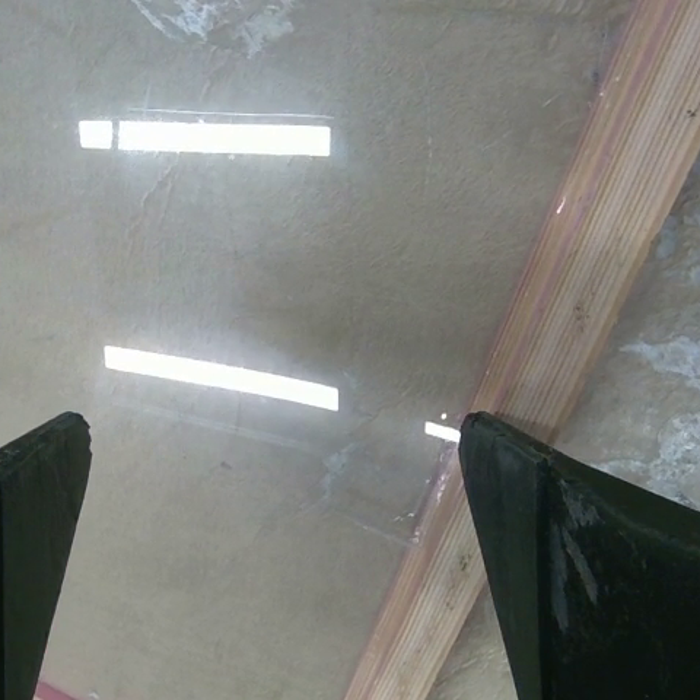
gripper lateral delta to the brown backing board at x=689, y=37: Right 7.7 cm
distance camera to the brown backing board at x=689, y=37: 11.6 cm
